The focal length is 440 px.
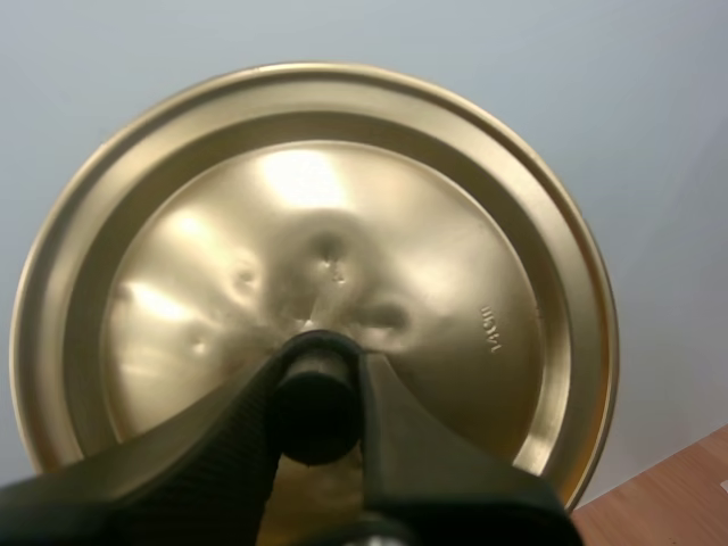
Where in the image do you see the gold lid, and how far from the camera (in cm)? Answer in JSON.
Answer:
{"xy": [455, 262], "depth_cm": 16.5}

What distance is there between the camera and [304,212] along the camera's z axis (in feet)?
0.53

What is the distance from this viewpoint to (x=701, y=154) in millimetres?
446

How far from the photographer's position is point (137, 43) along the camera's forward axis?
12.88 inches

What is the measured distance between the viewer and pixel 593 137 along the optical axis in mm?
415

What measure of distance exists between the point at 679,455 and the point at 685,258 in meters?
0.30

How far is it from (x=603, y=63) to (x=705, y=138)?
147 millimetres

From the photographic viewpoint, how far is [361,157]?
16.6 centimetres

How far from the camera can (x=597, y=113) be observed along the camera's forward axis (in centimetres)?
40.8

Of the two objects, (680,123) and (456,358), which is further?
(680,123)

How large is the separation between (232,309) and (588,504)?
64.3cm

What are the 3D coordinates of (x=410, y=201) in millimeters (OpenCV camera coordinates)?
(14, -26, 166)

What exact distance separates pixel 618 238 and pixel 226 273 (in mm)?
432

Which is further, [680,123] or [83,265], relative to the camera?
[680,123]

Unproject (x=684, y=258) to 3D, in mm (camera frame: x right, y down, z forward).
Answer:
(348, -14, 489)

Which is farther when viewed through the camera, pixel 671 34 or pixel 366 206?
pixel 671 34

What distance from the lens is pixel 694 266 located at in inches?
19.51

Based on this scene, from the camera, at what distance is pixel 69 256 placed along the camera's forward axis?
0.501 ft
